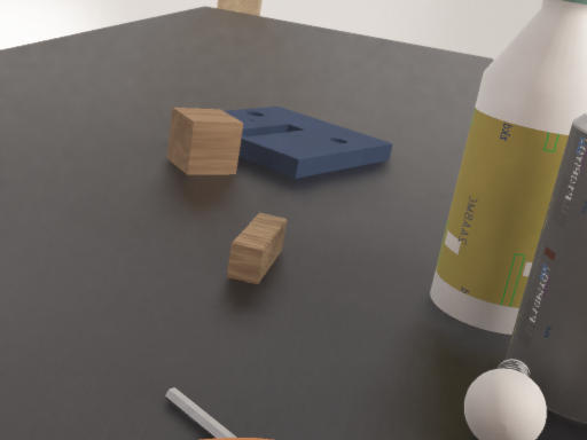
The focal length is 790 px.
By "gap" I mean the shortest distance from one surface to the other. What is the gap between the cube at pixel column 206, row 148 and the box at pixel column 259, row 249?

approximately 129mm

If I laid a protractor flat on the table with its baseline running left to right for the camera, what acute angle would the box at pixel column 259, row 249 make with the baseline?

approximately 77°

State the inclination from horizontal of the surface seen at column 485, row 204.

approximately 90°

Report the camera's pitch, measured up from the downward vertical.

approximately 71°

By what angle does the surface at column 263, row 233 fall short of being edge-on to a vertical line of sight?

approximately 90°

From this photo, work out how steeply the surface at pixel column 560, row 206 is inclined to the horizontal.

approximately 90°

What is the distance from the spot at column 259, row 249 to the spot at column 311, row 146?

approximately 258mm

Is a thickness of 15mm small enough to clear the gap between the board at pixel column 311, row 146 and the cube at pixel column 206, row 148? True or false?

true

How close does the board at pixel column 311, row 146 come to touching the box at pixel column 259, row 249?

approximately 154mm

